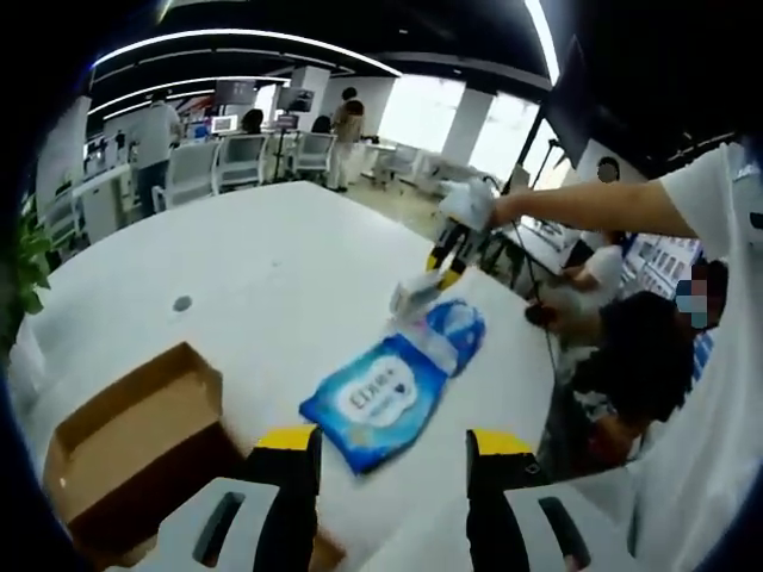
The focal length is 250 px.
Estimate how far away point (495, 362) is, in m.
0.445
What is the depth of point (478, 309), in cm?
56.5
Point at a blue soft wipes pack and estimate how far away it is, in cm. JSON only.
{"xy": [372, 405], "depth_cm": 28.0}
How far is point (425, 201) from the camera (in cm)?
392.7
